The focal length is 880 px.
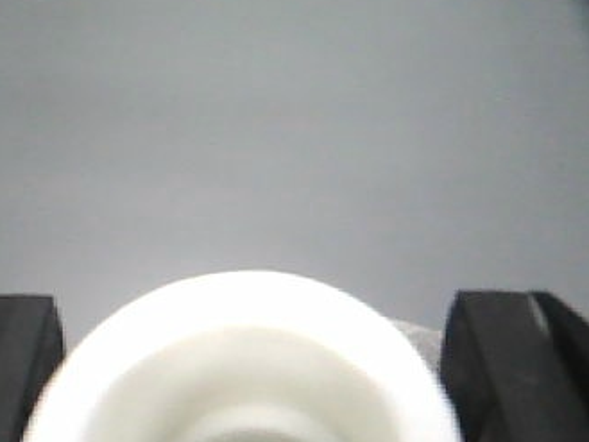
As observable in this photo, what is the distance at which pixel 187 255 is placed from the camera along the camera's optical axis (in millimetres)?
1459

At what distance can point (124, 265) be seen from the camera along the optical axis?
4.701ft

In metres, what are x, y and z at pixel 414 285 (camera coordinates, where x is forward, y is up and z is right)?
(1.468, -0.102, 0.193)

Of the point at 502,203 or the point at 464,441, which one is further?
the point at 502,203

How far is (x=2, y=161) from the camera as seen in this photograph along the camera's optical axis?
1.536 m

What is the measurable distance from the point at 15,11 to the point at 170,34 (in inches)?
12.92

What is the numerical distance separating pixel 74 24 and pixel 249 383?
1759mm

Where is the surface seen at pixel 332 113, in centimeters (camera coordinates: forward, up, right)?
(167.9, 20.4, 7.2)

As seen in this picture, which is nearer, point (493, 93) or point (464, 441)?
point (464, 441)

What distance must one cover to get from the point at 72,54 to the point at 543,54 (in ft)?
3.150

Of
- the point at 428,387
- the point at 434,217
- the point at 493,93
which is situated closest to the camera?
the point at 428,387

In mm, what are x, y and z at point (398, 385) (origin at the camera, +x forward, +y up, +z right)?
(110, -19, 12)

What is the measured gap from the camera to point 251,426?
0.121 meters

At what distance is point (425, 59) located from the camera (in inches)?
70.74

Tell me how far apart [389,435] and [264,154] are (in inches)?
59.17

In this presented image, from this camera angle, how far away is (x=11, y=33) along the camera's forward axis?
1.733m

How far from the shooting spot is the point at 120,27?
69.80 inches

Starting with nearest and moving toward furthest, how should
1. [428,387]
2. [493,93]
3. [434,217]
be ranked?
[428,387], [434,217], [493,93]

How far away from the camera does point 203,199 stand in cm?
152.8

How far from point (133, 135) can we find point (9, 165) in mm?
223

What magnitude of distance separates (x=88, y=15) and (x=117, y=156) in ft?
1.300

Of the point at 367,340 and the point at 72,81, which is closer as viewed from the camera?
the point at 367,340

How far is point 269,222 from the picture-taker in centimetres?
151.2
